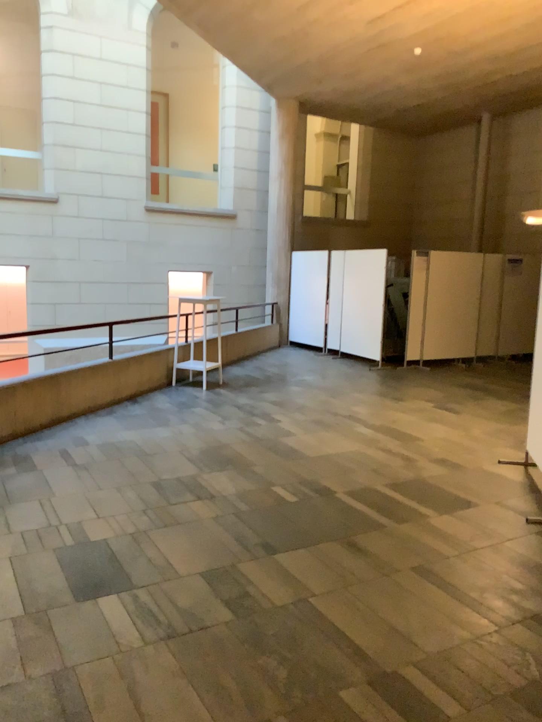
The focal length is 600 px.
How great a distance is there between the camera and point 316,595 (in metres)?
2.90

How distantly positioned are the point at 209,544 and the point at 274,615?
2.53 ft

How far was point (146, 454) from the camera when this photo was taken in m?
4.90

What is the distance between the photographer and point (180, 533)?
11.6ft

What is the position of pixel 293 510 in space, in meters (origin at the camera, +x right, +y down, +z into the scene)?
(0.15, 1.03, 3.92)

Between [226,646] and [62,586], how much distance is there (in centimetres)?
92

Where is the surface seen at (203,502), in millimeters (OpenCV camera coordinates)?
(-444, 995, 4008)

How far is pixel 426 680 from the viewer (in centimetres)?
234

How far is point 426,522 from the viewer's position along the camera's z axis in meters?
3.79

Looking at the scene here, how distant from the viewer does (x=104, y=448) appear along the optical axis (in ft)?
16.3

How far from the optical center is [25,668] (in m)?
2.31

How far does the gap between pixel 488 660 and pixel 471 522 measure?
141cm

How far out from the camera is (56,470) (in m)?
4.42

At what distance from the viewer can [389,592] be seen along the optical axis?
2.96m

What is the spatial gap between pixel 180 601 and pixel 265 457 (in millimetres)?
2205

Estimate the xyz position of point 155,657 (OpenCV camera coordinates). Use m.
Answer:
(-0.46, 1.22, 2.41)
